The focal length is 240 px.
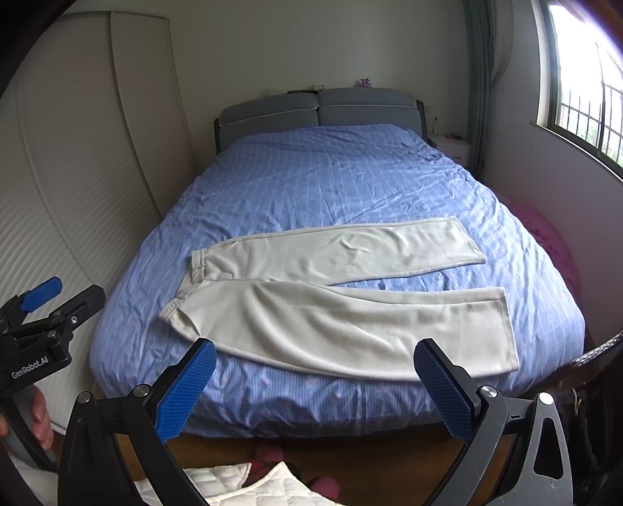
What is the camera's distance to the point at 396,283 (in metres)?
0.61

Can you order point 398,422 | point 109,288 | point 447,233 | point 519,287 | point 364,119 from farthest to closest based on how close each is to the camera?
point 364,119, point 109,288, point 447,233, point 519,287, point 398,422

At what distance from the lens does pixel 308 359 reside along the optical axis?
483 mm

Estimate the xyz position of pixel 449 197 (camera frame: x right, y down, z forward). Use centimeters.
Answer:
(58.7, -30.6, 89.9)

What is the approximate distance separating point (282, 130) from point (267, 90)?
578 millimetres

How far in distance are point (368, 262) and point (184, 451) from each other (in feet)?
3.53

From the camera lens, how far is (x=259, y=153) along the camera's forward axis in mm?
1509

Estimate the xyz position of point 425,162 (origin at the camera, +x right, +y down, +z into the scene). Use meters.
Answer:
(0.651, -0.617, 1.210)

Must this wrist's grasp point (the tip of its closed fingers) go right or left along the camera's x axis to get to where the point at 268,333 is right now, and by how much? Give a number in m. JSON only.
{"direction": "left", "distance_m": 0.110}

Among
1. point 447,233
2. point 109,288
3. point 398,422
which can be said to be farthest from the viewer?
point 109,288

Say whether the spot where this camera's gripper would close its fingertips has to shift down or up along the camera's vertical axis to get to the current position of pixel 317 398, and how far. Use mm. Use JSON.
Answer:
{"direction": "down", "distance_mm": 238}

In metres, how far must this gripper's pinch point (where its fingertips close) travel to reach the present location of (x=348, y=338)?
0.41

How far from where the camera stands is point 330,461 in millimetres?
682

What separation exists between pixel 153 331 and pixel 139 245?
1.30 meters

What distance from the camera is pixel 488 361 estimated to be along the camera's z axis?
0.42 meters

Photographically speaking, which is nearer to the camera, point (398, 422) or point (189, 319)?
point (398, 422)

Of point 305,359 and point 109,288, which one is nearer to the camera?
point 305,359

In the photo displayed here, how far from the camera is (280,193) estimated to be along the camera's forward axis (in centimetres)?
101.4

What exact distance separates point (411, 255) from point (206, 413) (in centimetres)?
71.0

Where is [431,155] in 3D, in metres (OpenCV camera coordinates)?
(0.760, -0.730, 1.311)

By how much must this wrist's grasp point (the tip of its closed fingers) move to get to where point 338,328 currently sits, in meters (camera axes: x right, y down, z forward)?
(0.051, 0.101, 0.398)

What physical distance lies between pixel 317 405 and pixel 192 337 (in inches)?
13.55

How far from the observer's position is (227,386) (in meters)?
0.47

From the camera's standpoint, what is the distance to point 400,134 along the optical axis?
1535 millimetres

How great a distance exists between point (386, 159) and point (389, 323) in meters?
1.09

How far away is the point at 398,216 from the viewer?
811 mm

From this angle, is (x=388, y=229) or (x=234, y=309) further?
(x=388, y=229)
